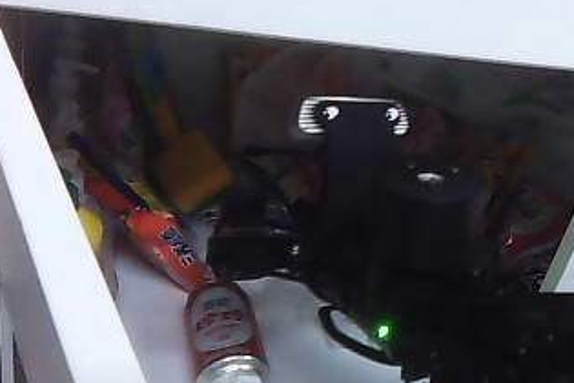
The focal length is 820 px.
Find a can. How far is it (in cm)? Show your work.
Location: (230, 367)
Edges: (191, 348), (260, 338)
Span in the image = √((260 − 191)² + (348 − 338)²) = 70 px
Physical span ≈ 5.9 cm
Depth = focal length × physical span / span in the image = 820 × 5.9 / 70 = 69.1 cm
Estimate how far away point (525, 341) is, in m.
0.408
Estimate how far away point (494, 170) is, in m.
0.944
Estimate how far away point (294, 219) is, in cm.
52.1
